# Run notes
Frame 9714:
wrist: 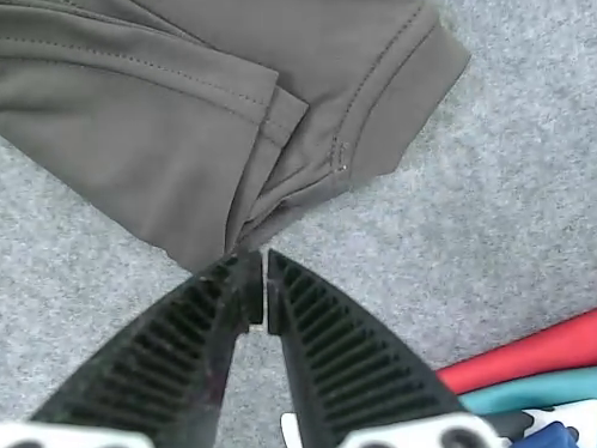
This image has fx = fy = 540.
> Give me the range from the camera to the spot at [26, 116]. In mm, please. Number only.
199
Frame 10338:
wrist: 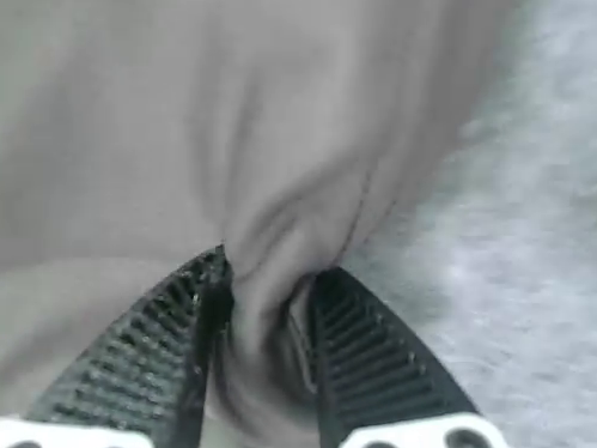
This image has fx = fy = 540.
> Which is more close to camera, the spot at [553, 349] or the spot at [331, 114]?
spot at [331, 114]
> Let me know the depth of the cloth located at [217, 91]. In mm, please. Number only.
118
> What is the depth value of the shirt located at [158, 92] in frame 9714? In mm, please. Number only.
199
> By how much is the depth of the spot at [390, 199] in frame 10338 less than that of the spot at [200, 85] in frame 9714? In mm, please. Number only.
78
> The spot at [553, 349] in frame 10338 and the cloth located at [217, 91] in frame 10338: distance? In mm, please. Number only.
107
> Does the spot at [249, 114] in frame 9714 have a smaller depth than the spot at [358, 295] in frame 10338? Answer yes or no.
No
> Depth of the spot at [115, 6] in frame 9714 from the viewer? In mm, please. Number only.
189
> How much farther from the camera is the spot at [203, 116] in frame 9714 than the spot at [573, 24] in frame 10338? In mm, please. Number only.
95
